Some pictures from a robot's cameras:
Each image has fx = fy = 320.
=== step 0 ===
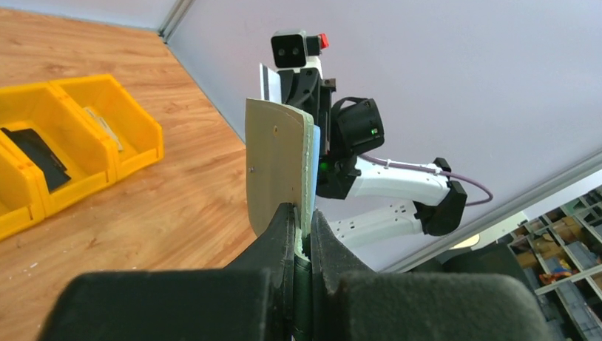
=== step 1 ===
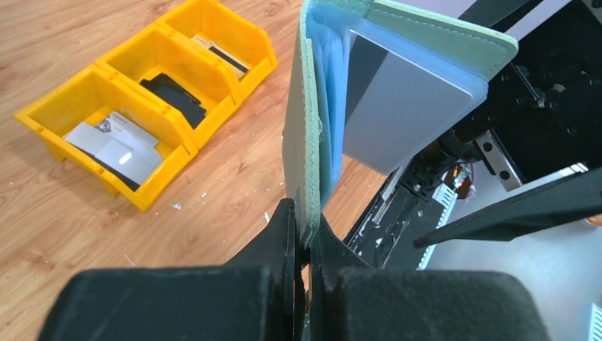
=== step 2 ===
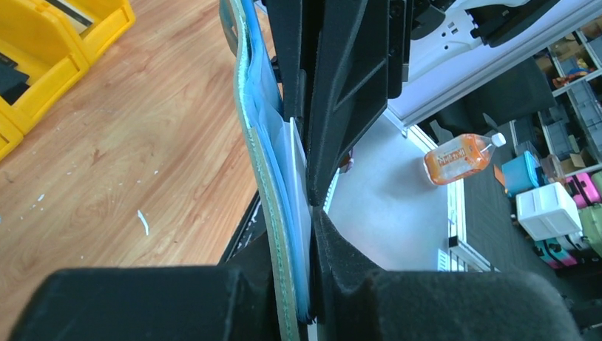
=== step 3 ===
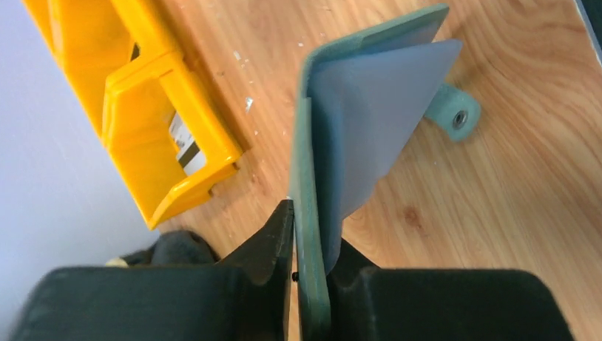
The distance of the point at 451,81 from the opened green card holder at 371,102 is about 82mm.
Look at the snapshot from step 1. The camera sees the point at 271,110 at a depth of 595mm.
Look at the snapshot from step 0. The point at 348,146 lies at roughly 448mm from the camera.
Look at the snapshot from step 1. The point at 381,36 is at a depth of 112mm.
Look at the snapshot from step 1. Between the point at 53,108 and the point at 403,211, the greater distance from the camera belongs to the point at 403,211.
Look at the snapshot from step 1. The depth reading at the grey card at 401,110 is 131mm.
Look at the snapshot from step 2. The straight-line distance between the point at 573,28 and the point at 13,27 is 930mm.
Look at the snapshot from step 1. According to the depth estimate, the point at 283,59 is 662mm from the camera.
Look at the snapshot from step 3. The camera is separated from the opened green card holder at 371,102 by 110mm.
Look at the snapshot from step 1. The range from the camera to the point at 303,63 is 99mm.
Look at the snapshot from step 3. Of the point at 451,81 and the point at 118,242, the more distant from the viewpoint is the point at 118,242.
